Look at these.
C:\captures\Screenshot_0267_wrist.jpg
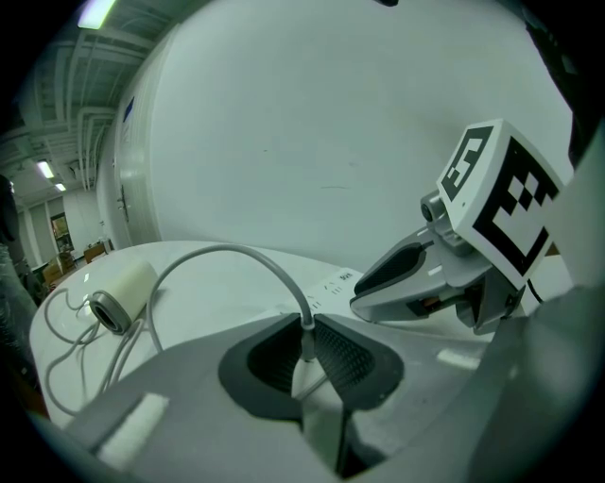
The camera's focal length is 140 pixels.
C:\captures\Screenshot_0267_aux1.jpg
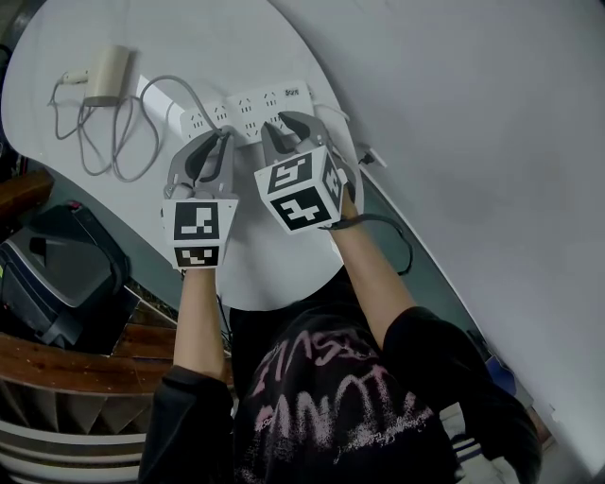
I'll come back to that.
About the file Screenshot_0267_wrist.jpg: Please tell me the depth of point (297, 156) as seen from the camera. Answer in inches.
11.2 inches
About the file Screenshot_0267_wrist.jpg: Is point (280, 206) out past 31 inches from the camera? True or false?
false
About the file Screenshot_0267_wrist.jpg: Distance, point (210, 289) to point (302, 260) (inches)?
7.8 inches
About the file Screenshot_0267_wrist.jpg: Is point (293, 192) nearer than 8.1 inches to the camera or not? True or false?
false
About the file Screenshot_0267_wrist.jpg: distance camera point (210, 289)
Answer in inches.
8.5 inches
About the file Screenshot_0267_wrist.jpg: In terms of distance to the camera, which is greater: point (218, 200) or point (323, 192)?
point (218, 200)
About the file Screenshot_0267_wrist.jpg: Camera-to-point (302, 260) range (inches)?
12.9 inches
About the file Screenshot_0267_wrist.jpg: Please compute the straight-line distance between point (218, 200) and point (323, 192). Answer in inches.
12.1 inches
